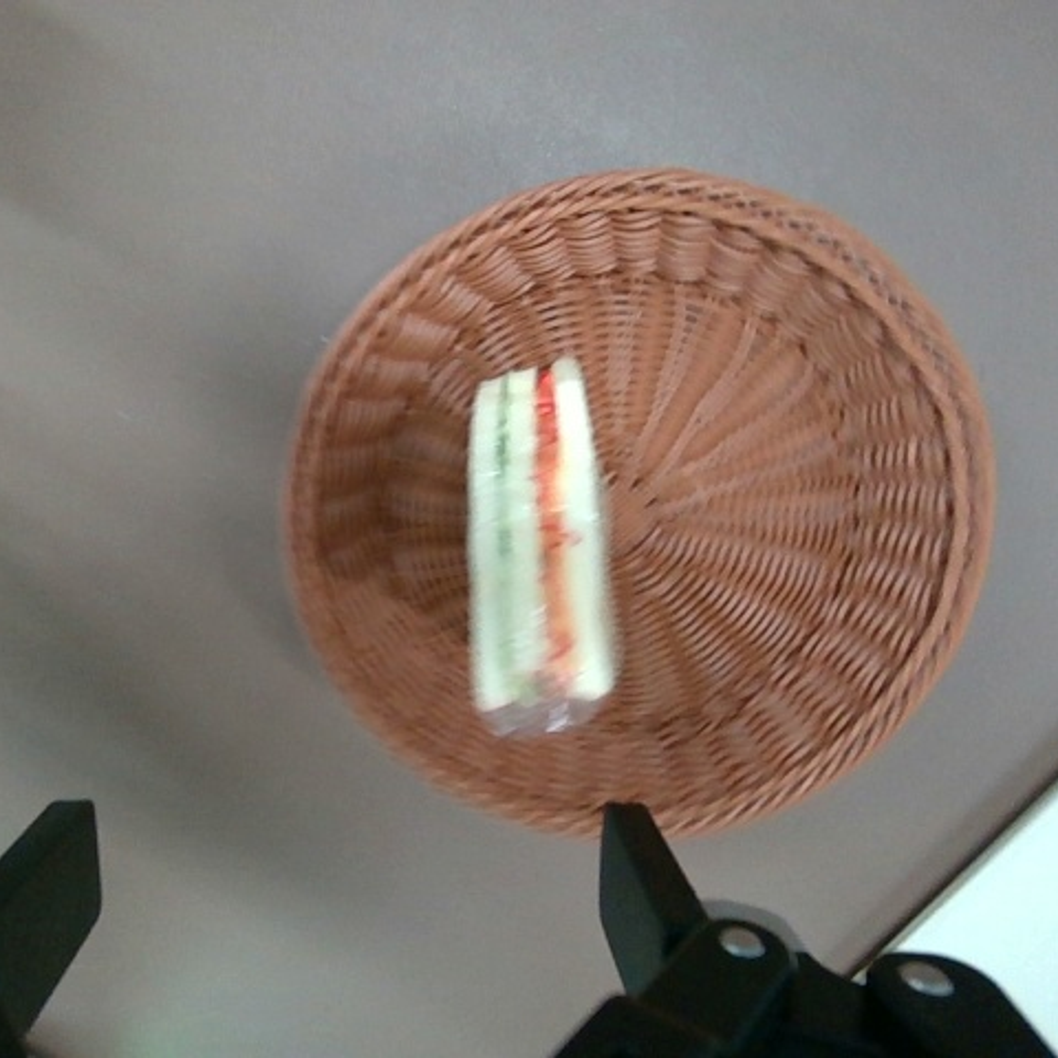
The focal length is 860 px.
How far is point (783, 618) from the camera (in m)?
0.404
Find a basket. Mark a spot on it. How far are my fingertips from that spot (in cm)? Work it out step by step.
Where the fingertips would meet: at (356, 814), depth: about 16.3 cm
Basket: at (812, 441), depth: about 38.2 cm
Ahead = object depth - fingertip depth = 38.2 - 16.3 = 21.9 cm
Right of the fingertips: about 18.8 cm
Down from the fingertips: about -9.7 cm
Straight-line distance = sqrt(ahead^2 + right^2 + down^2) = sqrt(21.9^2 + 18.8^2 + (-9.7)^2) = 30.4 cm
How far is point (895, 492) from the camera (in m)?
0.368
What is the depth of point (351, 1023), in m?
0.523
